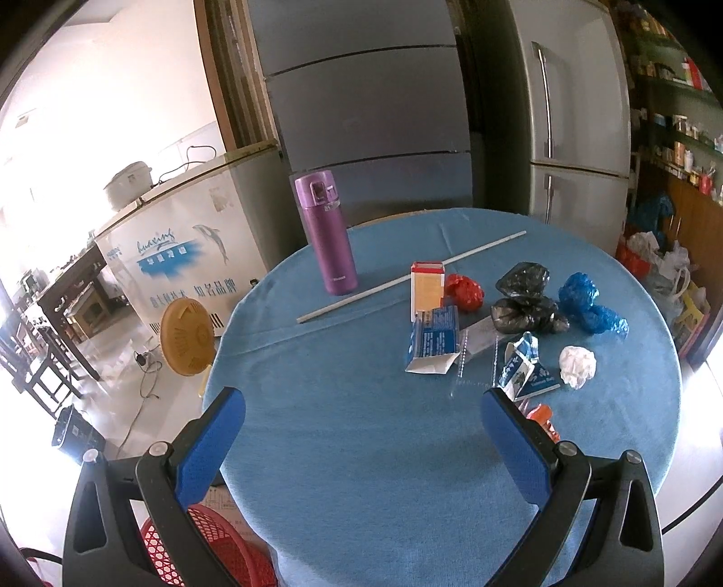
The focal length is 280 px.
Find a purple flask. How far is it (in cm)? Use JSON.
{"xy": [317, 194], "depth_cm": 38.9}
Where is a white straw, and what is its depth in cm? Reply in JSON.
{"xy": [460, 255], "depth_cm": 54.0}
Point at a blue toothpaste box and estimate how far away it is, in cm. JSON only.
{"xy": [433, 351], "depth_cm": 32.5}
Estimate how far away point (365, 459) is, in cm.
26.8
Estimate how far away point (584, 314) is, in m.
0.321
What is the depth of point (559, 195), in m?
0.719
